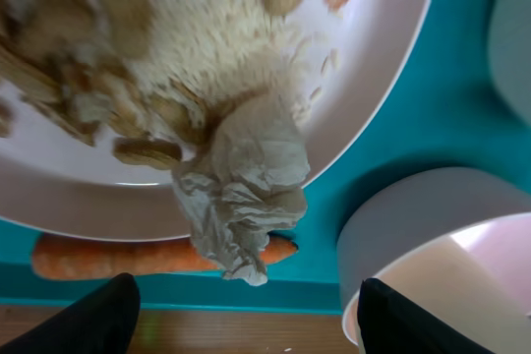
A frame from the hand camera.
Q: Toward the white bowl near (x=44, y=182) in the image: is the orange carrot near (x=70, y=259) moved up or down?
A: up
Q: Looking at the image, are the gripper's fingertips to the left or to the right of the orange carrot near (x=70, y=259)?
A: right
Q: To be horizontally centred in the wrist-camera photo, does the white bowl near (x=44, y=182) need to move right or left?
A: right
